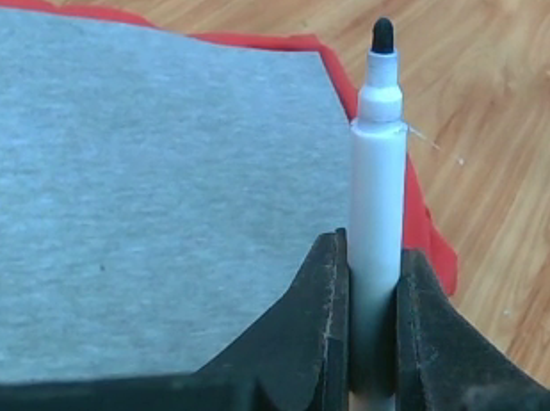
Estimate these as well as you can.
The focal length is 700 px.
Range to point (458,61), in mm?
469mm
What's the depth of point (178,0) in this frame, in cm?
43.4cm
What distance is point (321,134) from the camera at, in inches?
13.7in
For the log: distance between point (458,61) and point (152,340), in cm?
29.9cm
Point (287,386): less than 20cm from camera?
yep
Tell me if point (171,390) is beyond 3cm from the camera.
yep
